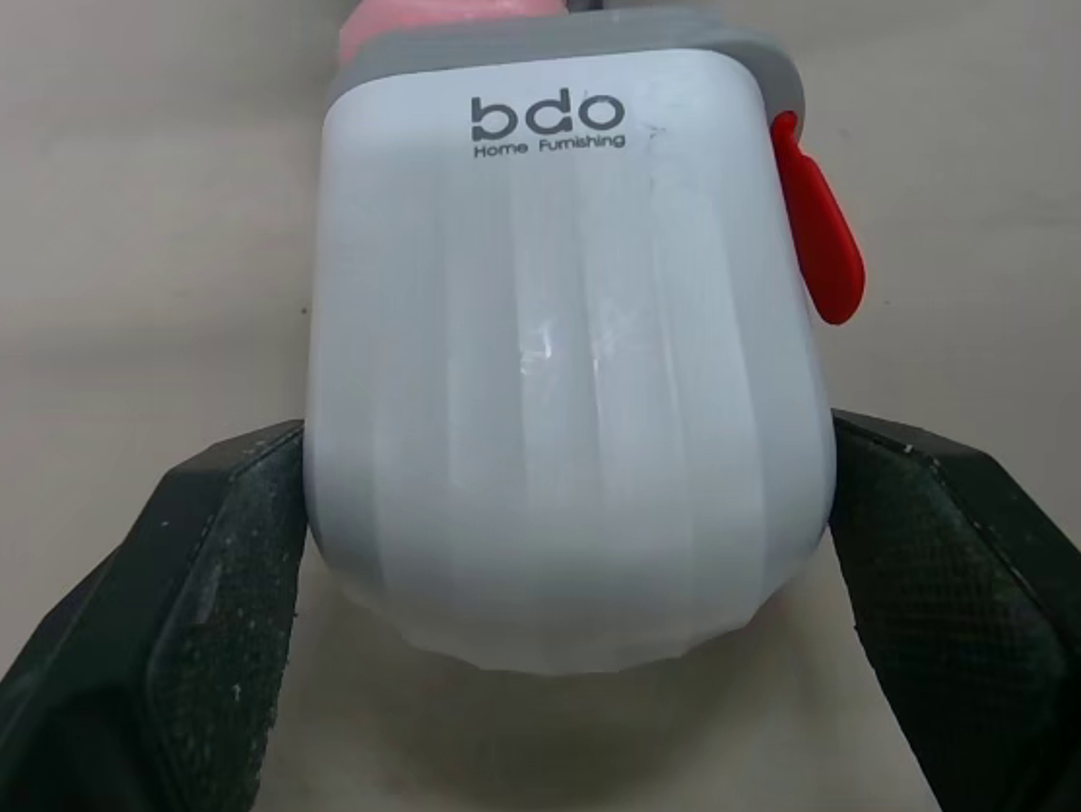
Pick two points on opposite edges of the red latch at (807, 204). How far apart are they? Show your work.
Real size ~ 3.0 cm
Edges: (774, 120), (852, 315)
Size in pixels = sqrt((852 - 774)**2 + (315 - 120)**2) = 210 px
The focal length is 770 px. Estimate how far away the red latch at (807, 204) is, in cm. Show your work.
Distance from the camera = focal length * real size / size in pixels = 770 * 3.0 / 210 = 11.0 cm
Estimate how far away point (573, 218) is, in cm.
8.9
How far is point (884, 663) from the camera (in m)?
0.081
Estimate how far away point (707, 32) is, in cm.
10.3
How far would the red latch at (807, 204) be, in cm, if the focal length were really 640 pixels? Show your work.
Distance from the camera = focal length * real size / size in pixels = 640 * 3.0 / 210 = 9.1 cm
